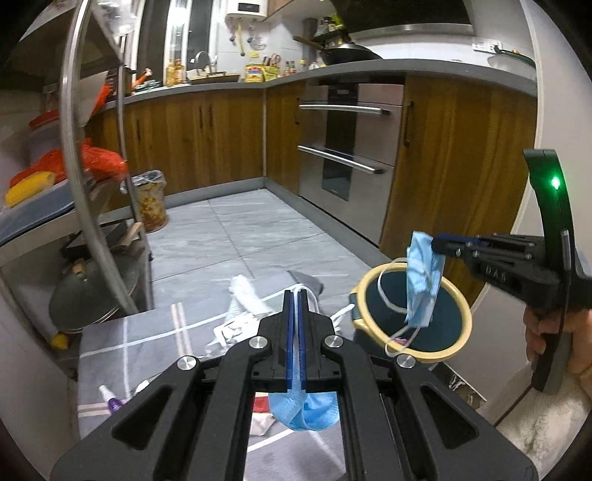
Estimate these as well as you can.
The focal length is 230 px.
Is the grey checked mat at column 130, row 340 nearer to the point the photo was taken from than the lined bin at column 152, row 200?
Yes
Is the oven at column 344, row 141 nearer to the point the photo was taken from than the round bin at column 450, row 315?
No
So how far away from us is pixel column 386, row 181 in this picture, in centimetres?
73
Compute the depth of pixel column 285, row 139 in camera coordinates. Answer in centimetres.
126
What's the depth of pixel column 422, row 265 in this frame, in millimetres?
201
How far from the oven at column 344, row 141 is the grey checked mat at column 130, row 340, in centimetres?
96
